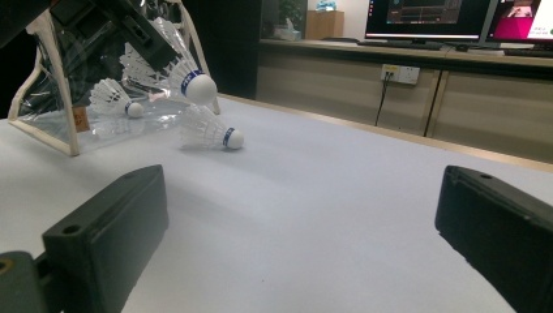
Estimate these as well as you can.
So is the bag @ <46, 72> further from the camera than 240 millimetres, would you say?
Yes

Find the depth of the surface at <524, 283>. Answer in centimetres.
6.3 centimetres or so.

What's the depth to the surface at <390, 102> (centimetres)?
It's about 126.0 centimetres away.

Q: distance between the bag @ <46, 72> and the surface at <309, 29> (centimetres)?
approx 264.0 centimetres

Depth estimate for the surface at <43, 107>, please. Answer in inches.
That's 14.9 inches.

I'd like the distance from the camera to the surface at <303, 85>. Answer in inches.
Approximately 57.3 inches.

